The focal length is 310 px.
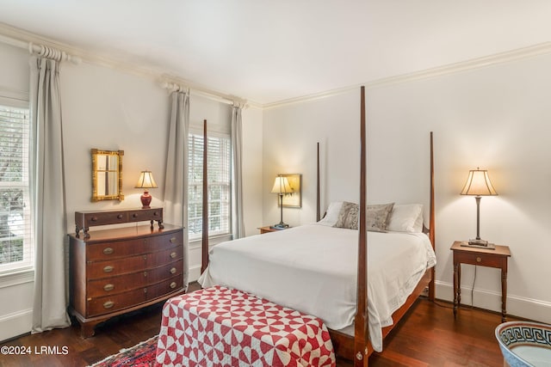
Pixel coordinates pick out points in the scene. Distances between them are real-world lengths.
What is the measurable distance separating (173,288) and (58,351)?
1023 millimetres

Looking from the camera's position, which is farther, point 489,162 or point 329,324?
point 489,162

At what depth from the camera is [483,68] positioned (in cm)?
317

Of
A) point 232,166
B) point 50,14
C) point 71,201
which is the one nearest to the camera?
point 50,14

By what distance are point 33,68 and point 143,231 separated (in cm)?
170

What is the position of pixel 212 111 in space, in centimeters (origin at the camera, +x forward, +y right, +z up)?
(428, -88, 101)

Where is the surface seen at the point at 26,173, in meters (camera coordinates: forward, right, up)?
(2.69, -2.18, 0.09)

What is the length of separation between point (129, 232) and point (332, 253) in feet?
6.30

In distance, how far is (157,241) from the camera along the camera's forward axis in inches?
117

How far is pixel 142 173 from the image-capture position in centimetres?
334

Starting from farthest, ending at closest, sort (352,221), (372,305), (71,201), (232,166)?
(232,166)
(352,221)
(71,201)
(372,305)

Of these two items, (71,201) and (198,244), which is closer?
(71,201)

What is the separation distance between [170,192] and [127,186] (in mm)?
488

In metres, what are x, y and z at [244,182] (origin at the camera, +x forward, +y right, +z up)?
(4.80, -0.48, 0.01)

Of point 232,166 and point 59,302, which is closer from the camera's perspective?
point 59,302

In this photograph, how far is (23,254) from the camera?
8.86 ft

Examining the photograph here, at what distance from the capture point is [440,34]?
2.65 metres

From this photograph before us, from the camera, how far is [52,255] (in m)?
2.69

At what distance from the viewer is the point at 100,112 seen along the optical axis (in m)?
3.12

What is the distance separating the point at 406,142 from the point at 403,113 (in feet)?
1.18

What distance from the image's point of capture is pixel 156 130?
362 cm

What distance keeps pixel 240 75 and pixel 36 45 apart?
194cm

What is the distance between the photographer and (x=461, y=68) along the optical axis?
3.27 metres
